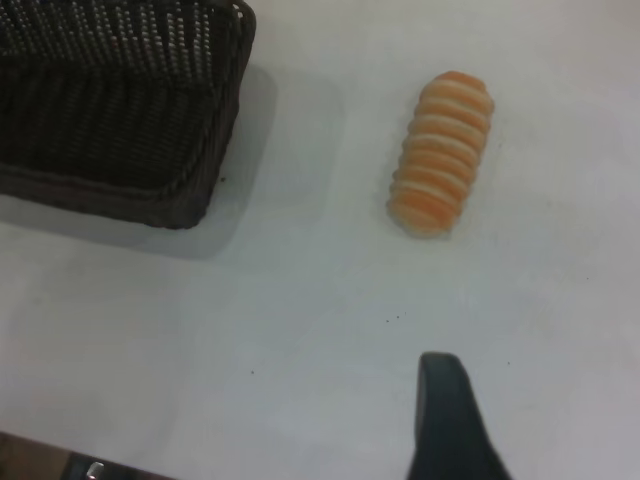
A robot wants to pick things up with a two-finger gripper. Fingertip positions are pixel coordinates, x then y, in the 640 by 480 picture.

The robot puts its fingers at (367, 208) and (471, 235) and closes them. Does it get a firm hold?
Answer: No

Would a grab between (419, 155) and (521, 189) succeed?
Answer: No

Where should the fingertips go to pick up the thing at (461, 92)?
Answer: [[390, 144], [490, 169]]

